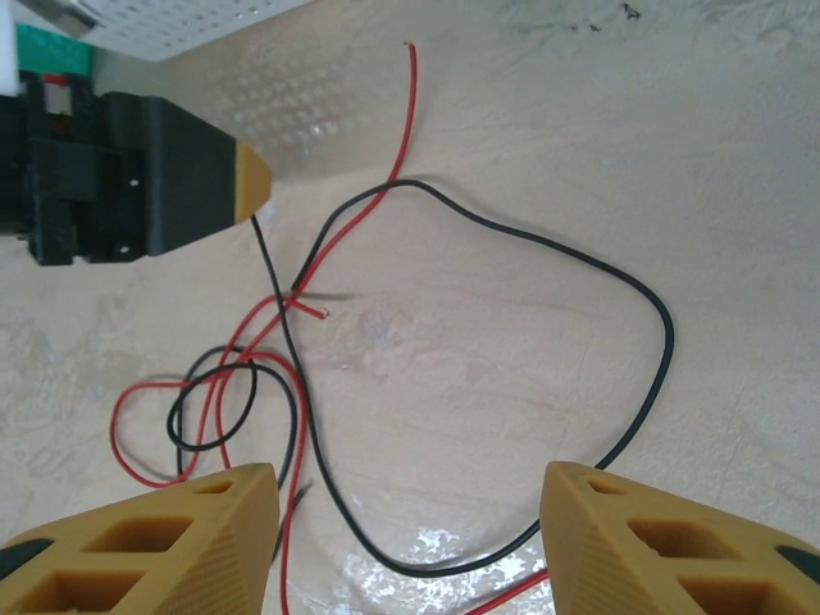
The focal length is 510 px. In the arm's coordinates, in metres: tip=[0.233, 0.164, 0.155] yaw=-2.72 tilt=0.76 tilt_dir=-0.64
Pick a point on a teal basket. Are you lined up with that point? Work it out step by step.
Teal basket: at (44, 51)
Where the gripper would land if it went straight down: (549, 435)
Offset right in the image ≈ -0.337 m
Offset up in the image ≈ 0.261 m
Image right, in the arm's axes = (cos(yaw), sin(yaw)) = (cos(-2.72), sin(-2.72)) = (-0.912, -0.409)
Image up, in the arm's axes = (-sin(yaw), cos(yaw)) = (0.409, -0.912)
Move = offset right × image right + offset up × image up = -0.337 × (-0.912, -0.409) + 0.261 × (0.409, -0.912) = (0.414, -0.100) m
Target = tip + move = (0.233, 0.164) + (0.414, -0.100) = (0.647, 0.064) m
Distance to move = √(0.414² + (-0.100)²) = 0.426 m
Lined up (within 0.02 m)? 0.426 ≥ 0.02, so no
